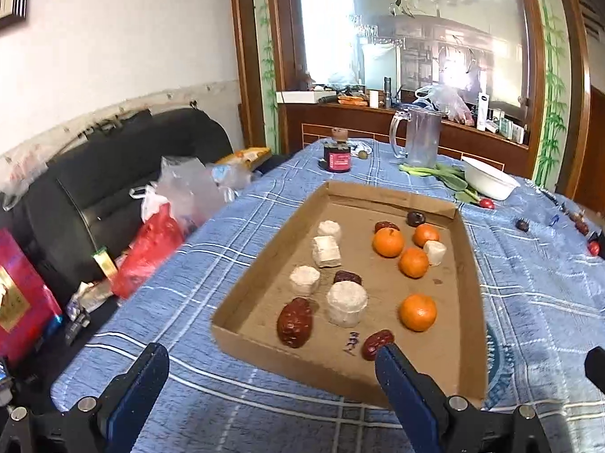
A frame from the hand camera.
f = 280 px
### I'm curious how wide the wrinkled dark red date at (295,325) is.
2.9 cm

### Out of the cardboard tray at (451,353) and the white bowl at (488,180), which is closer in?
the cardboard tray

